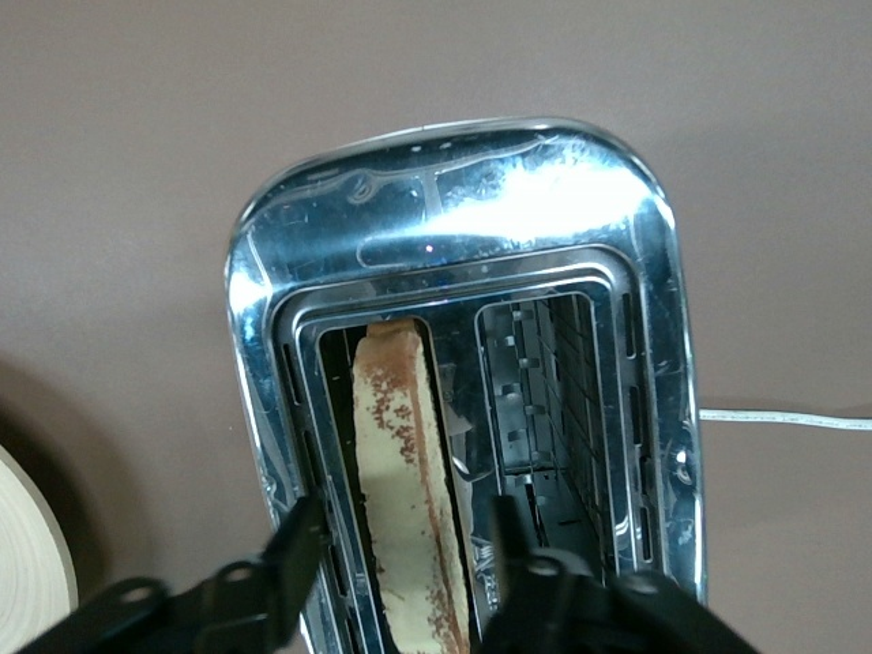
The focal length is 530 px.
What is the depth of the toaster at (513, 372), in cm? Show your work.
True size: about 15.0 cm
Opposite edges: (246, 416), (690, 343)
Size in pixels = sqrt((690 - 246)^2 + (416 - 343)^2) = 450 px
Depth = focal length * true size / size in pixels = 530 * 15.0 / 450 = 17.7 cm
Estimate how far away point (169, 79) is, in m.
0.331
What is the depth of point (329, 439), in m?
0.180
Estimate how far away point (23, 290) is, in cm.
36.2
